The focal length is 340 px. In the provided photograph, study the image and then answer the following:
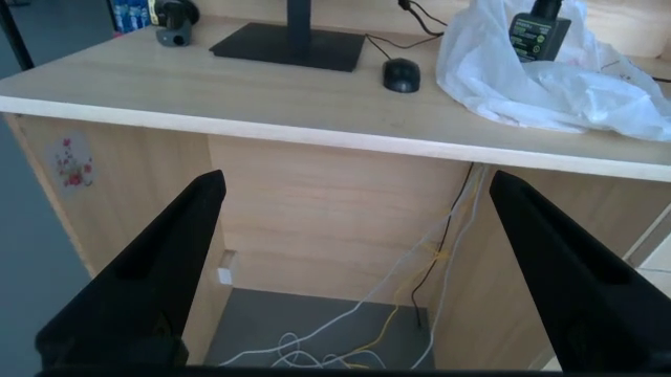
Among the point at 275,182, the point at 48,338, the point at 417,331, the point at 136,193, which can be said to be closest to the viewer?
the point at 48,338

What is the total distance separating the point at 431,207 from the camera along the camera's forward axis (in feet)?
3.229

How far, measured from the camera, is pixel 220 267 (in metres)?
1.123

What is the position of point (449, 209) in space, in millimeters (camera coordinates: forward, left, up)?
(976, -338, -27)

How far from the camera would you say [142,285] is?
3.09 inches

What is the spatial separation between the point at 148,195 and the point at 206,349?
67.3 centimetres

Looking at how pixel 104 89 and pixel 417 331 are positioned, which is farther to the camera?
pixel 417 331

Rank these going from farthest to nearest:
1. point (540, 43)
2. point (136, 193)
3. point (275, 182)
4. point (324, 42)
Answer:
point (275, 182)
point (136, 193)
point (324, 42)
point (540, 43)

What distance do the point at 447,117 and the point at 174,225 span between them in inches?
14.62

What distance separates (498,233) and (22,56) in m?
1.229

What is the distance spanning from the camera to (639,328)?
68 mm

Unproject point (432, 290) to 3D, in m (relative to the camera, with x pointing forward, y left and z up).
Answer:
(1.162, -0.345, -0.306)

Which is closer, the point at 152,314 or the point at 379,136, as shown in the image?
the point at 152,314

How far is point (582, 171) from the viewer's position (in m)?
0.355

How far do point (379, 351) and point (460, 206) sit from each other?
1.844ft

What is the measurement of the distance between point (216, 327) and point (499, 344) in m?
0.887

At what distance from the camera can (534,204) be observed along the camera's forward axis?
10.8cm

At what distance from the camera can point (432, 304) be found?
1.174m

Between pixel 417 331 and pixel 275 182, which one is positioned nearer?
pixel 275 182

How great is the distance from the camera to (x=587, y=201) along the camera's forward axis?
0.518 m

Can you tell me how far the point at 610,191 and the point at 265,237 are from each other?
0.893 meters

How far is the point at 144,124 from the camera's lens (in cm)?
36.9

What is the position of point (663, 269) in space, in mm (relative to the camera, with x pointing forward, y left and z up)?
(448, -441, -90)
